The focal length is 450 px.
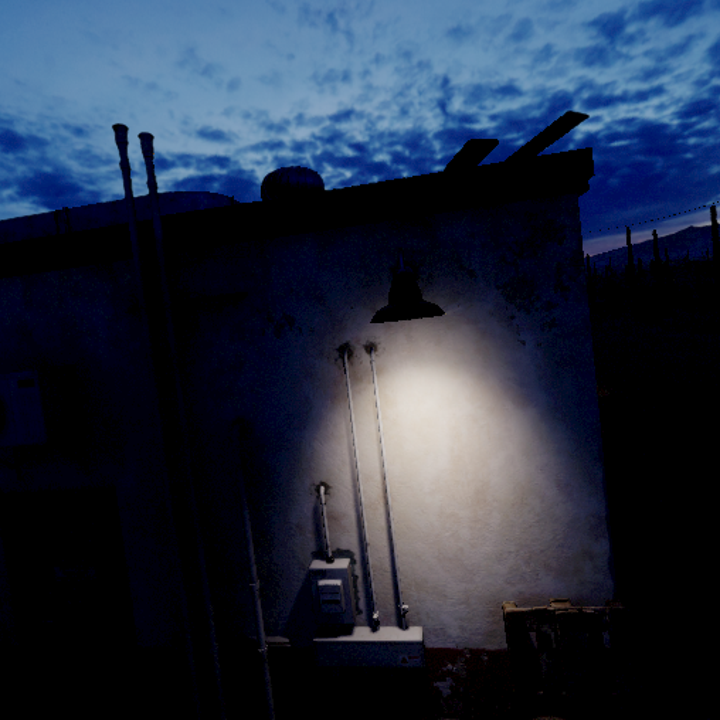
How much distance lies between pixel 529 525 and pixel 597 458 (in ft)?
2.19

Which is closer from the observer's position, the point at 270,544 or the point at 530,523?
the point at 530,523

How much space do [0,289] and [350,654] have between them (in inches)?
158

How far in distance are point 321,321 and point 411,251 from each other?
2.73ft

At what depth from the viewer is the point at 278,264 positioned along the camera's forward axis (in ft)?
11.0

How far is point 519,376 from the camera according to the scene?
10.5 ft

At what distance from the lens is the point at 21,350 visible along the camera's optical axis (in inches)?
147

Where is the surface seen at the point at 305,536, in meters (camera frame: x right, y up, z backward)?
(-0.42, -1.35, -3.57)

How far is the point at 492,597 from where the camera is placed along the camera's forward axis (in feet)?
11.2

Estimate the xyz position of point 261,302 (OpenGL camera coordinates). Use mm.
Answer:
(-746, 437, -3398)

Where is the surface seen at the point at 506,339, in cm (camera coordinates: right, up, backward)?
(102, 15, -318)

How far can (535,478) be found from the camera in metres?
3.28

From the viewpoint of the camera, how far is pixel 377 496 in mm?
3456

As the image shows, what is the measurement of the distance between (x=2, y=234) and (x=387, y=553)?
5077 millimetres

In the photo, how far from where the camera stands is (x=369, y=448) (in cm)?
342

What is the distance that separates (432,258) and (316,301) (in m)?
0.90

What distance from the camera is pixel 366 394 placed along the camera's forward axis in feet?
11.1

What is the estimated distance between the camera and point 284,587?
12.0 ft

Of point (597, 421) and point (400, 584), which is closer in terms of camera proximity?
point (597, 421)

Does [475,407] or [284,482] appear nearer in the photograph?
[475,407]

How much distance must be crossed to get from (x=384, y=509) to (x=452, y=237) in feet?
6.72
